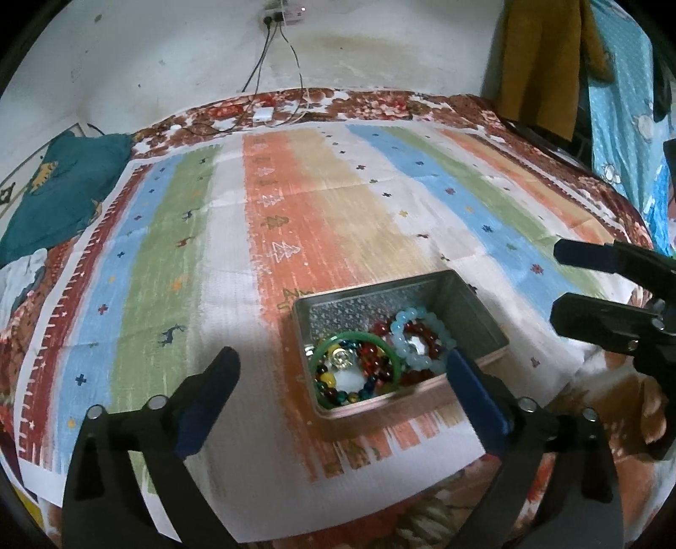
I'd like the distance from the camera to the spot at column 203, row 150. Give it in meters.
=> 0.590
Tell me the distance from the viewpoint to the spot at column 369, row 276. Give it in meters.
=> 0.294
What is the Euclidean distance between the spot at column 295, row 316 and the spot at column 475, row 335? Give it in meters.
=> 0.144
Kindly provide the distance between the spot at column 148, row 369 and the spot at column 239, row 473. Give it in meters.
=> 0.136
